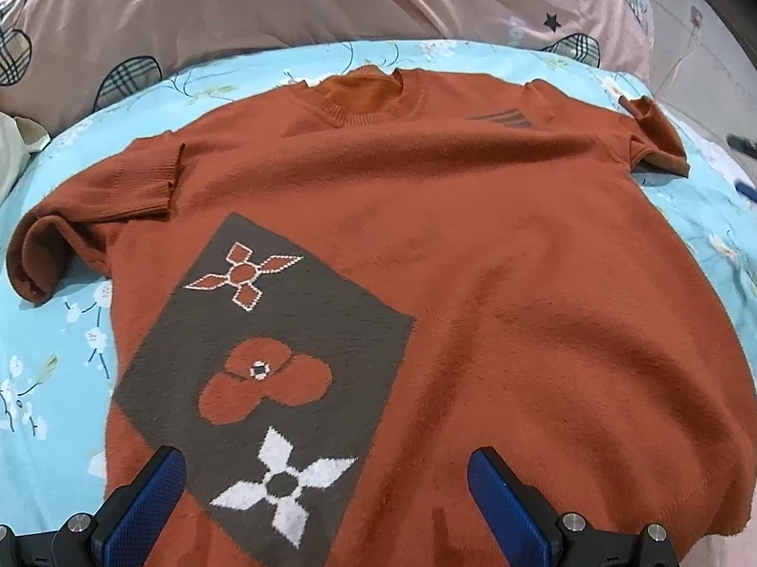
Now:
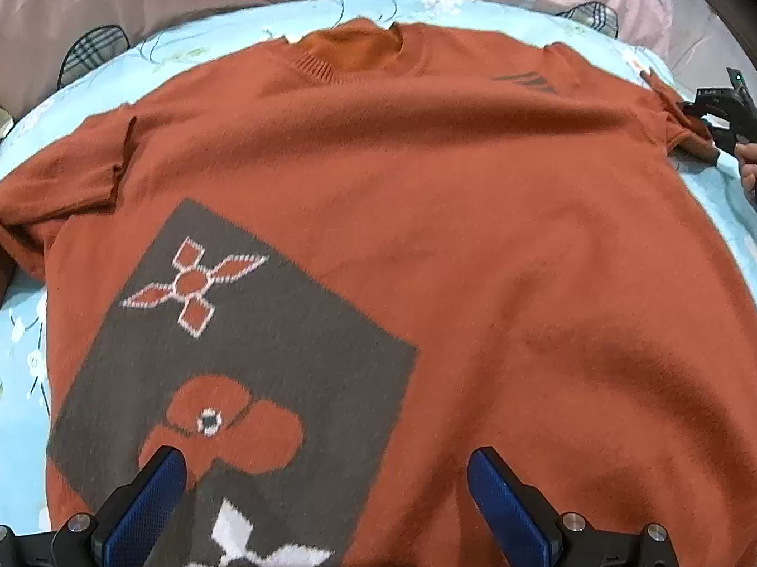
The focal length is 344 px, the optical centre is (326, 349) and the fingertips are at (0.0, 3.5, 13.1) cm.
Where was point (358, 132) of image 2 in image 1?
[368, 165]
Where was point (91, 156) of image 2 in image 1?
[147, 173]
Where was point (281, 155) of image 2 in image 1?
[309, 182]
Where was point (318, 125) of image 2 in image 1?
[337, 159]
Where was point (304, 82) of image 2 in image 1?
[323, 123]
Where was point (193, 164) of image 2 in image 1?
[238, 186]
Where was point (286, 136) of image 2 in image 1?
[312, 168]
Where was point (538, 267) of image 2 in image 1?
[504, 263]
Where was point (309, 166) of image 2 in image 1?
[331, 191]
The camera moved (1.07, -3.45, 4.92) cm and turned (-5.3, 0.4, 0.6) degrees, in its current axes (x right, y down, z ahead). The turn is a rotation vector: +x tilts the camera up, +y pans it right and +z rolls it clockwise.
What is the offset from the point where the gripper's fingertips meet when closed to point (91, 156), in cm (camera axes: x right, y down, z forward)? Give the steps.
Match in image 1: (147, 173)
Lens distortion: too large to triangulate
Estimated depth ≈ 17.7 cm
Right of the camera ≈ -17.1 cm
Down from the camera ≈ -14.0 cm
Offset = (right, down, depth) - fingertips = (-17.1, -14.0, 17.7) - (0.0, 3.5, 13.1) = (-17.1, -17.5, 4.6) cm
Between the fingers? no
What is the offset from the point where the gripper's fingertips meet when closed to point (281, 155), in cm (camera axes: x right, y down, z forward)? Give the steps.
Match in image 1: (309, 182)
Lens distortion: too large to triangulate
Estimated depth ≈ 18.2 cm
Right of the camera ≈ -2.7 cm
Down from the camera ≈ -11.6 cm
Offset = (right, down, depth) - fingertips = (-2.7, -11.6, 18.2) - (0.0, 3.5, 13.1) = (-2.7, -15.1, 5.1) cm
Between the fingers? no
